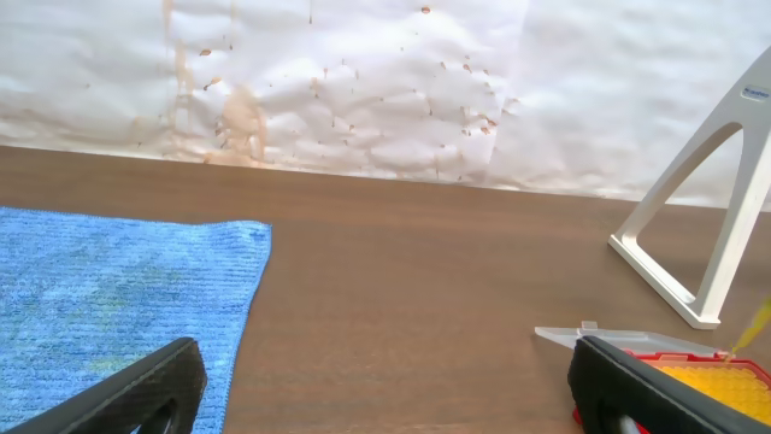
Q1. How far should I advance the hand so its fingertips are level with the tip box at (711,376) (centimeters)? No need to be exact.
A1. 13

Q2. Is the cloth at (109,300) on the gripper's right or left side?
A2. left

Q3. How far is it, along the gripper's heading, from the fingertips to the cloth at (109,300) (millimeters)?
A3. 174

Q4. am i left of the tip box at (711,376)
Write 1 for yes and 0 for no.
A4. 1

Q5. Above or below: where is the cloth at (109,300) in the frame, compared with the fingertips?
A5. above

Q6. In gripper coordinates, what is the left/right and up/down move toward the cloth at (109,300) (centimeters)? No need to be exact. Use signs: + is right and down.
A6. (-24, 13)

